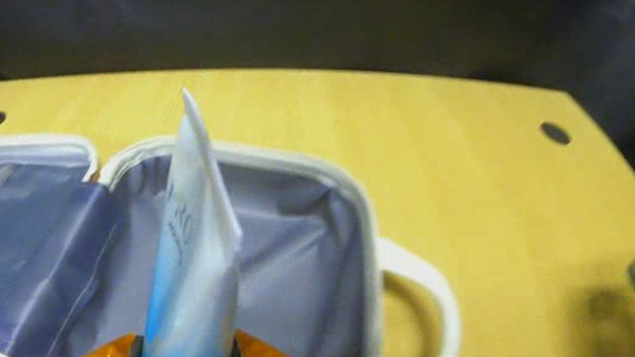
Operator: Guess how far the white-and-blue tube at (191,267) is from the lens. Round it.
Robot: 0.10 m.
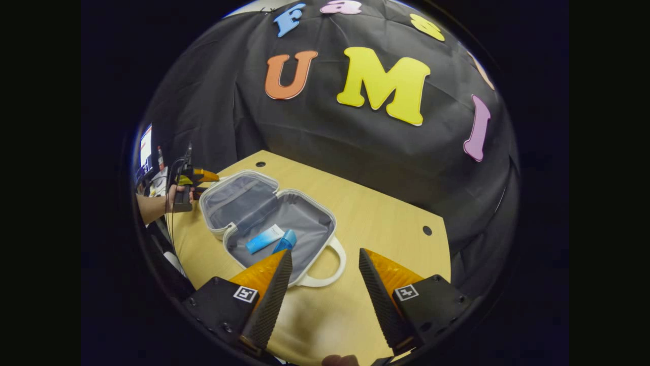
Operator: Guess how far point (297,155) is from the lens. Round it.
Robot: 0.76 m.
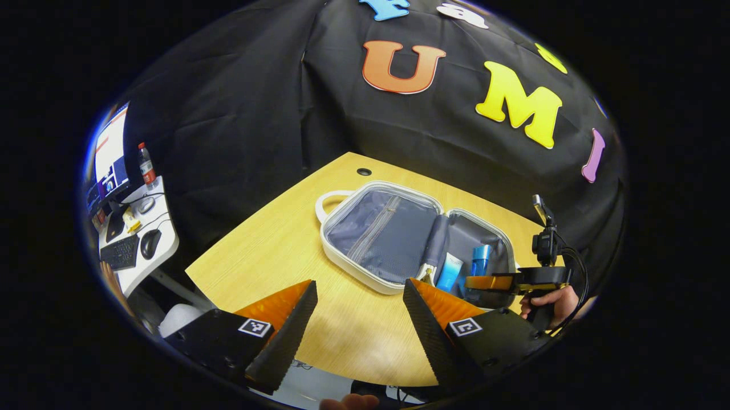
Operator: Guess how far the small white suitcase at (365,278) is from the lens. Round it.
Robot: 0.28 m.
